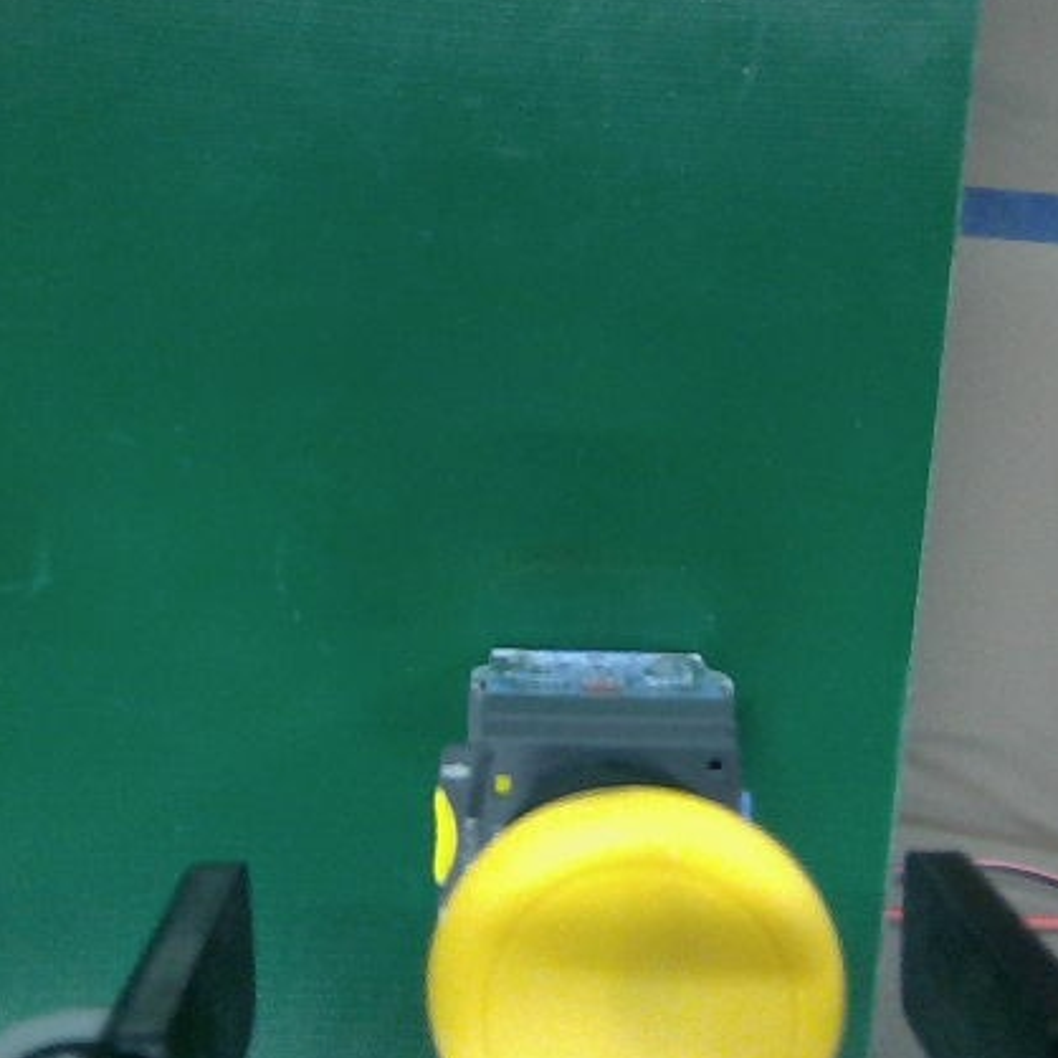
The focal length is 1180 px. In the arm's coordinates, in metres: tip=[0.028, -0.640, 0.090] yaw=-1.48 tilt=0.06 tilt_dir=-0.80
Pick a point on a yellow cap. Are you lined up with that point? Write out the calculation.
Yellow cap: at (634, 935)
Where the gripper would land: (570, 892)
Error right in the picture ≈ 0.004 m
Error up in the picture ≈ 0.008 m, after correcting for the viewing angle (in raw pixels, the point is below the landing spot)
Picture right, in the arm's axes = (cos(yaw), sin(yaw)) = (cos(-1.48), sin(-1.48)) = (0.091, -0.996)
Picture up, in the arm's axes = (-sin(yaw), cos(yaw)) = (0.996, 0.091)
Move = error right × picture right + error up × picture up = 0.004 × (0.091, -0.996) + 0.008 × (0.996, 0.091) = (0.008, -0.003) m
New position = tip + move = (0.028, -0.640) + (0.008, -0.003) = (0.036, -0.643) m
Length of the move = √(0.008² + (-0.003)²) = 0.009 m
Lined up (within 0.02 m)? 0.009 < 0.02, so yes
